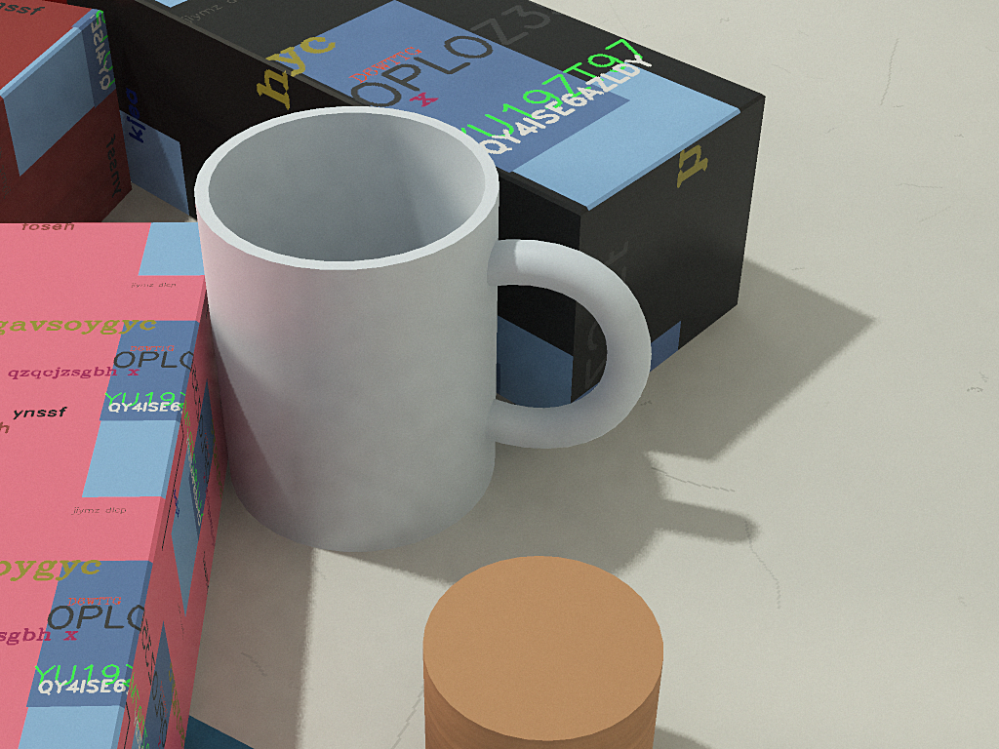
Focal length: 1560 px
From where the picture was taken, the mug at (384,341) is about 33.0 cm away.
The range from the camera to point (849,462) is 39.5 cm.
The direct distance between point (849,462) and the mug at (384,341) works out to 13.3 cm.
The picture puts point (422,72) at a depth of 40.8 cm.
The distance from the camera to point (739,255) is 43.1 cm.
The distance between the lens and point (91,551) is 29.2 cm.
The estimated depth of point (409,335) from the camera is 33.1 cm.
